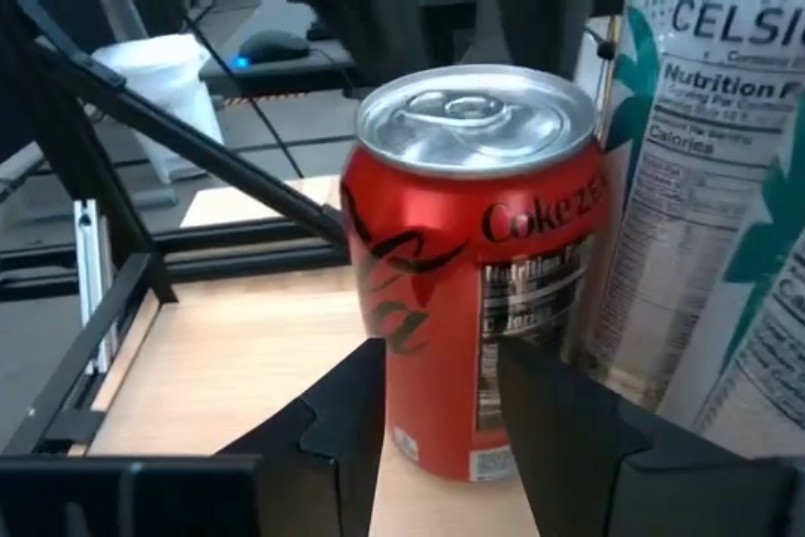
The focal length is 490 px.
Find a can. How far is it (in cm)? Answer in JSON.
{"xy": [465, 284], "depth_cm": 11.1}
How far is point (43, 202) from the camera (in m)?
2.322
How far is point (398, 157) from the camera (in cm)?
10.8
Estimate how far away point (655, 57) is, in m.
0.100
